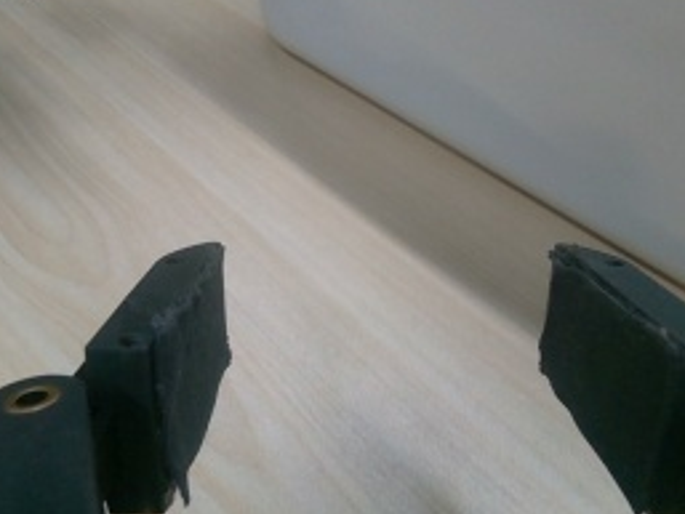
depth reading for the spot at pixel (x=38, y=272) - 17.9 centimeters
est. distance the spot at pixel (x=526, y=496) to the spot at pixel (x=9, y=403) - 12.0 centimeters
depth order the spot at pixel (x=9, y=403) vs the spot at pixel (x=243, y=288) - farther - the spot at pixel (x=243, y=288)
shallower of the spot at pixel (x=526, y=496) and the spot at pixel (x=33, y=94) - the spot at pixel (x=526, y=496)
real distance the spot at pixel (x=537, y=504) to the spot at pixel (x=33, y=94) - 23.7 centimeters
